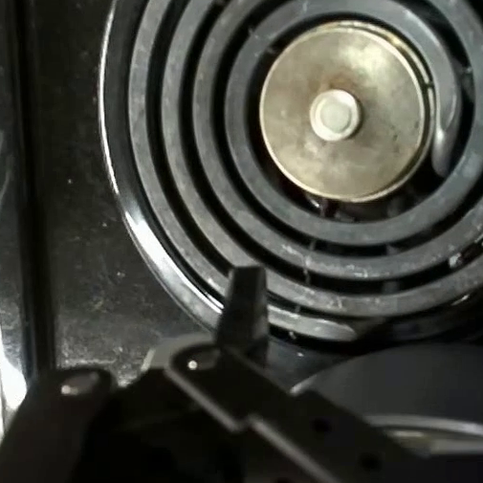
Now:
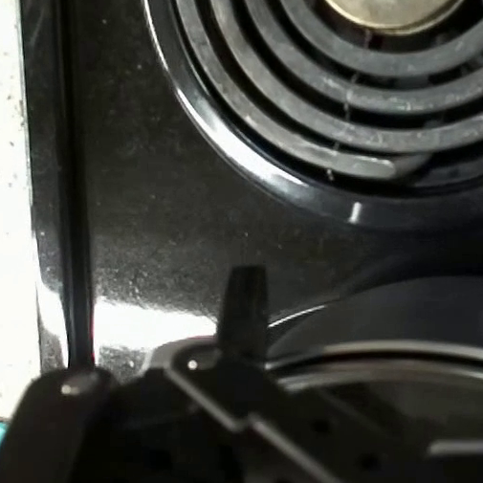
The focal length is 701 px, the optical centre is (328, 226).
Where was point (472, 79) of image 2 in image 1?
[426, 249]
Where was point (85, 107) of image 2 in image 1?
[52, 261]
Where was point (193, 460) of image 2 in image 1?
on the gripper
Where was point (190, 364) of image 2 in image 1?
on the gripper
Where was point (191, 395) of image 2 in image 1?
on the gripper
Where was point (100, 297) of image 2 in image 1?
hidden
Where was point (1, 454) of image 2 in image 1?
on the gripper
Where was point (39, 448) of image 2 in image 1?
on the gripper
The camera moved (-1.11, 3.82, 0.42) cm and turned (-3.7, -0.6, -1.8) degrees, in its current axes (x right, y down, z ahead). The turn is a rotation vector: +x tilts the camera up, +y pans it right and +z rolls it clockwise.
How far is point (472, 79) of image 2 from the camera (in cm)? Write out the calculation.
In image 1: (426, 249)
Lens distortion: small
Without the rotation = (426, 249) rotated by (3.7, 0.6, 1.8) degrees = (433, 207)
Parallax in y = 207 - 79 = 128 px
Pixels from centre = 207 - 226 = -19 px
Depth = (focal length * move down - pixels from centre * move ahead) / parallax = (701 * 3.82 - (-19) * 0.42) / 128 = (2677.82 - (-7.98)) / 128 = 2685.8 / 128 = 21.0 cm
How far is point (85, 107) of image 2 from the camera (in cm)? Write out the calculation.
In image 1: (52, 261)
Lens distortion: small
Without the rotation = (52, 261) rotated by (3.7, 0.6, 1.8) degrees = (60, 207)
Parallax in y = 207 - 107 = 100 px
Pixels from centre = 207 - 226 = -19 px
Depth = (focal length * move down - pixels from centre * move ahead) / parallax = (701 * 3.82 - (-19) * 0.42) / 100 = (2677.82 - (-7.98)) / 100 = 2685.8 / 100 = 26.9 cm
